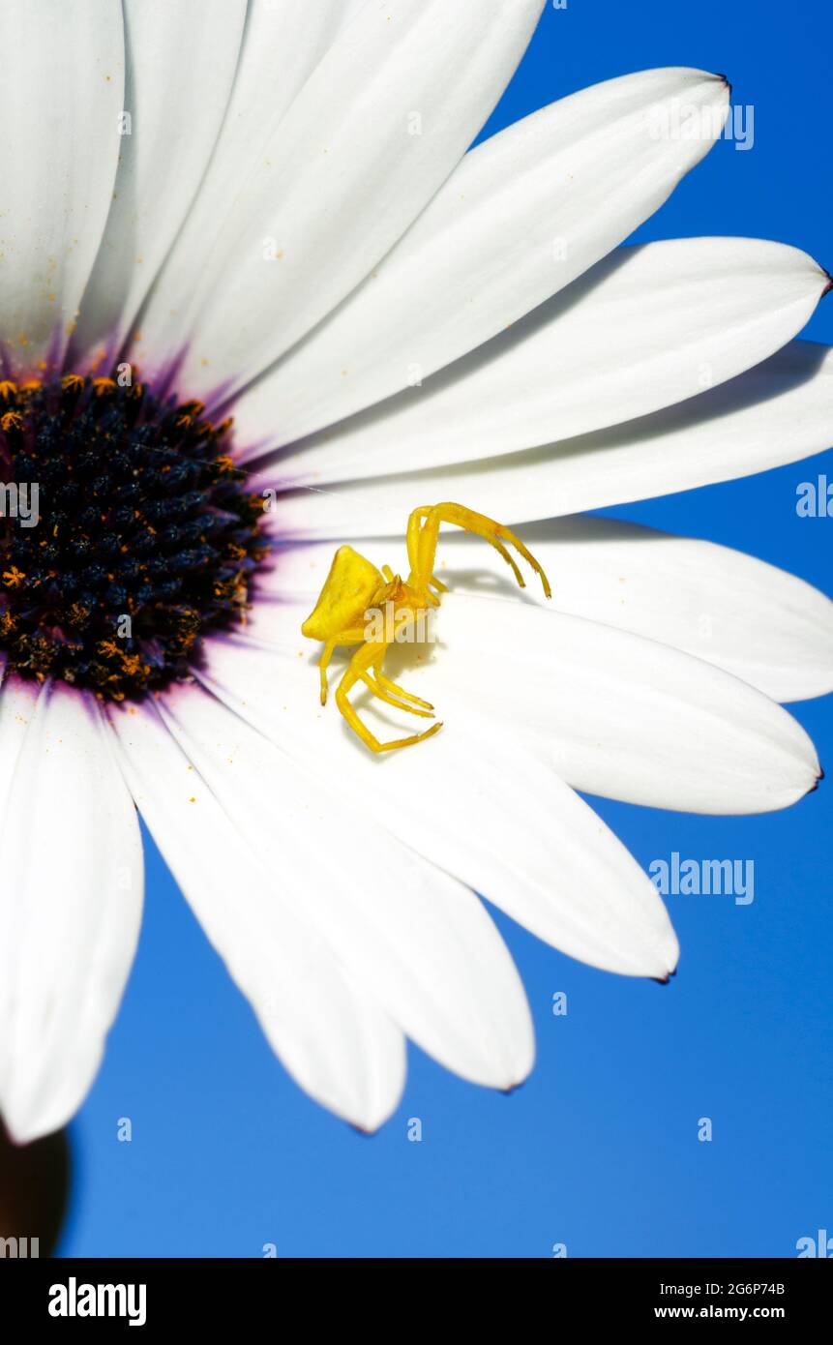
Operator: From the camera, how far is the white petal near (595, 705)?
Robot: 9.3 cm.
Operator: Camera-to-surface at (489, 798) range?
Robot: 9.1 cm.
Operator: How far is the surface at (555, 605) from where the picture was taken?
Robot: 9.7 cm.
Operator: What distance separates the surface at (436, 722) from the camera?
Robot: 9.4 cm.
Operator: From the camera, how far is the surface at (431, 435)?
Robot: 9.8 cm.
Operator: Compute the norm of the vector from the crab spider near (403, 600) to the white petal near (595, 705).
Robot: 1.0 cm.
